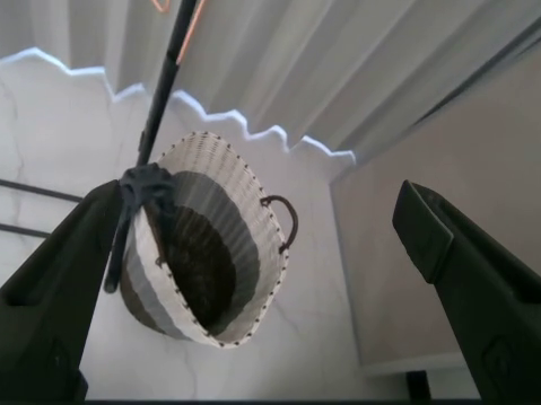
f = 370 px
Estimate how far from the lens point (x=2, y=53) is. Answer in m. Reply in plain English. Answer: Around 1.20 metres.
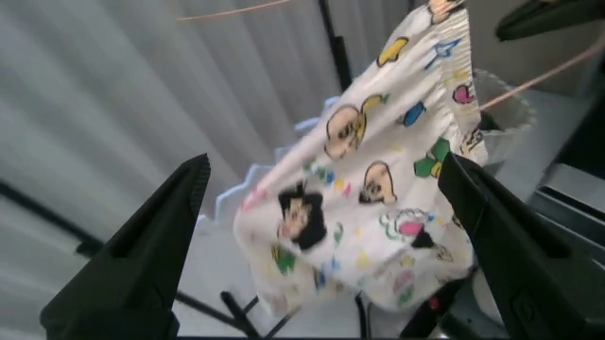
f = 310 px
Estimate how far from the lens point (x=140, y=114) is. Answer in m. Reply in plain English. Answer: Around 1.14 metres.
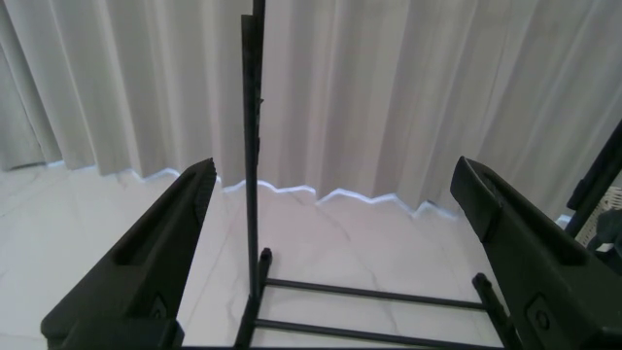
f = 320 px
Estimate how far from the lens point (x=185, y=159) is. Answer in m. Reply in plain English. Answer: Around 1.39 metres.
